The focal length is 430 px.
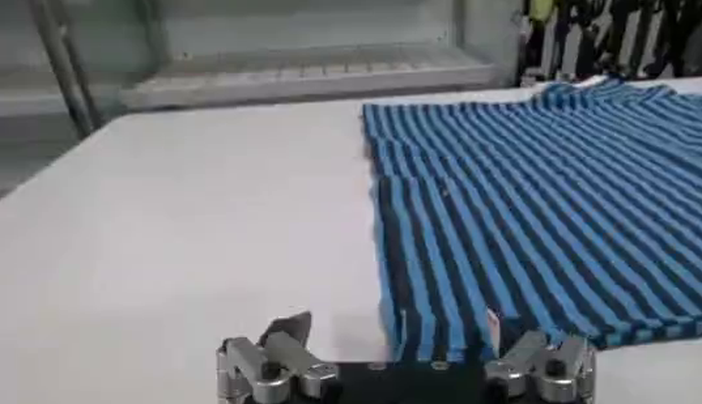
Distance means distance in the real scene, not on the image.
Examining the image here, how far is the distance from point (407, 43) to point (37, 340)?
1312mm

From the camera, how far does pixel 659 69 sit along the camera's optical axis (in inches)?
51.75

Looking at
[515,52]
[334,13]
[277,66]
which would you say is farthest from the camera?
[334,13]

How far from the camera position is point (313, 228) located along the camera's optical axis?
1.095 ft

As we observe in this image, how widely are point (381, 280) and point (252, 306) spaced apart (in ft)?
0.26

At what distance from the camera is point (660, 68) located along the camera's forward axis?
1.31m

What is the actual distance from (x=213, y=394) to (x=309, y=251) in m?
0.12

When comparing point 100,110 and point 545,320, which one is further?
point 100,110

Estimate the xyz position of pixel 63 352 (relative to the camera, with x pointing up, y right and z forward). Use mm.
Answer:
(-81, -155, 236)

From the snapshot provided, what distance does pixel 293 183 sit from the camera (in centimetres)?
40.9

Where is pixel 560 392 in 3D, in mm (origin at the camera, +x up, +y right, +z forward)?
(-54, 60, 117)

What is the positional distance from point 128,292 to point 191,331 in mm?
65

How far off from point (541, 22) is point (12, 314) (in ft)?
4.28

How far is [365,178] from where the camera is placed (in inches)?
16.03

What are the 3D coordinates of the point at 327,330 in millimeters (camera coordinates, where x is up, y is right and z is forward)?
(-70, -13, 236)

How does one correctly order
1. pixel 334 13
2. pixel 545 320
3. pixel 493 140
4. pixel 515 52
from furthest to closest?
pixel 334 13, pixel 515 52, pixel 493 140, pixel 545 320

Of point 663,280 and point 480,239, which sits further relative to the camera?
point 480,239

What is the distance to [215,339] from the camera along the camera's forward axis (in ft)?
0.78

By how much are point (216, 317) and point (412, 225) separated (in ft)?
0.50

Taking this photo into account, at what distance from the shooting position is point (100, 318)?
0.849 feet

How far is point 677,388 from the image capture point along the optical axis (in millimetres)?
184

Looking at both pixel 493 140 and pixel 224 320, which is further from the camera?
pixel 493 140

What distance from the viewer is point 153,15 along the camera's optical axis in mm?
1290
